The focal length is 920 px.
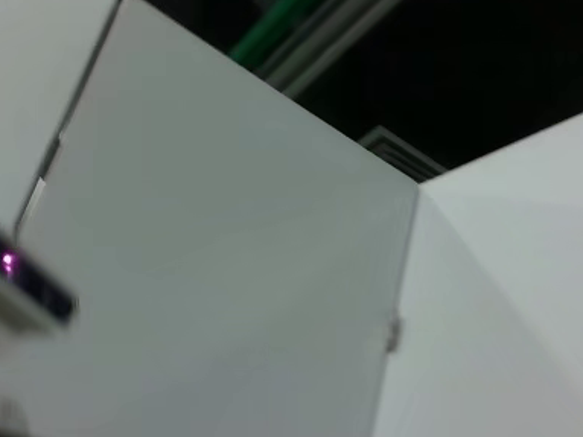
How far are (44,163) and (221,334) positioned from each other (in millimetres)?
228

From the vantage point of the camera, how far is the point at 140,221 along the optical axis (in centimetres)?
86.8

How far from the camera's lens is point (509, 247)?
3.020ft

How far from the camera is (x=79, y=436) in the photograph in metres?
0.764

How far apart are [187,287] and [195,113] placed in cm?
18.7

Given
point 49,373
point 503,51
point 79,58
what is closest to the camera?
point 49,373

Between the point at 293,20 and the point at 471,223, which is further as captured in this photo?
the point at 293,20

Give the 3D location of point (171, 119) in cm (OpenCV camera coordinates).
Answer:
(-12.0, -9.9, 92.5)

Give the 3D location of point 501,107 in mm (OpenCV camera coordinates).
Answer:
(634, -334, 2860)

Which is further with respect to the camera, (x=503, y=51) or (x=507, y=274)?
(x=503, y=51)

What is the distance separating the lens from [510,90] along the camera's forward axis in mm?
2800

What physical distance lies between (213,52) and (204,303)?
0.280m

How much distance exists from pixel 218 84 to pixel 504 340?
1.274ft

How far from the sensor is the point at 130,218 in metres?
0.863

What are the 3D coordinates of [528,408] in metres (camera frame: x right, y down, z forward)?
(0.201, 0.161, 0.786)

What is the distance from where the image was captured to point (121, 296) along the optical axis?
0.830 m

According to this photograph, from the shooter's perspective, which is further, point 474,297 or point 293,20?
point 293,20

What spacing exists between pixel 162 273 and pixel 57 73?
0.708 ft

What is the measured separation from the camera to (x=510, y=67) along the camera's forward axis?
8.955 feet

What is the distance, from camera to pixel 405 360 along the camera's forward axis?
0.943m

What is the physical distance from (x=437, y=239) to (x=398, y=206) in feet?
0.217

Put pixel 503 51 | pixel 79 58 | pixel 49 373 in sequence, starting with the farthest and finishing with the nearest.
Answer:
pixel 503 51, pixel 79 58, pixel 49 373

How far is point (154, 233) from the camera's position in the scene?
2.856 ft
